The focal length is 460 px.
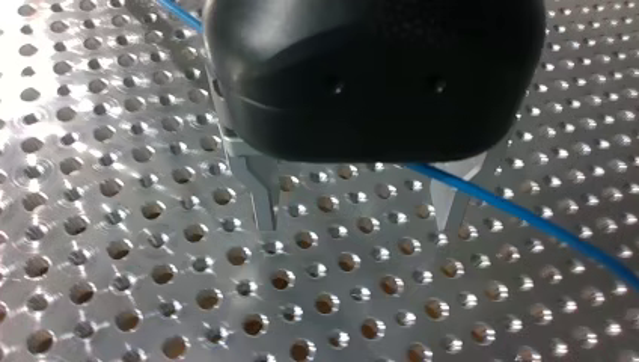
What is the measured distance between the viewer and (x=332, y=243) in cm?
19.3

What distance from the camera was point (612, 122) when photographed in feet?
0.84

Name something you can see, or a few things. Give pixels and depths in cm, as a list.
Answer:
- perforated table [51, 83]: 21.1 cm

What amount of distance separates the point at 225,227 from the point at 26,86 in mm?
114

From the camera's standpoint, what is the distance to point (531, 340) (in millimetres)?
185

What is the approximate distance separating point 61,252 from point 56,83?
0.280 ft

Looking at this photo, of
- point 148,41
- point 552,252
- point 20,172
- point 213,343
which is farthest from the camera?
point 148,41

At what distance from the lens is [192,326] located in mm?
168

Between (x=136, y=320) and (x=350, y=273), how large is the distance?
82mm

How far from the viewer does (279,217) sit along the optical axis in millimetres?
195

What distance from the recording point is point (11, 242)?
173 mm

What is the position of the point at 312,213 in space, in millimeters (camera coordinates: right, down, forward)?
(-5, 8, 198)

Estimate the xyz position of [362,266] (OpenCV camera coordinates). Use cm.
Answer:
(1.6, 2.9, 19.0)

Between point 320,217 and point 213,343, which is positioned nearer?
point 213,343

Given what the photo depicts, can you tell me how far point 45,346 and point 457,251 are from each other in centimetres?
16.2

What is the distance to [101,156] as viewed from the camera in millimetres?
196

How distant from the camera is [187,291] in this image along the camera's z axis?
17.4cm

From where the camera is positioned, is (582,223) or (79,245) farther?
(582,223)
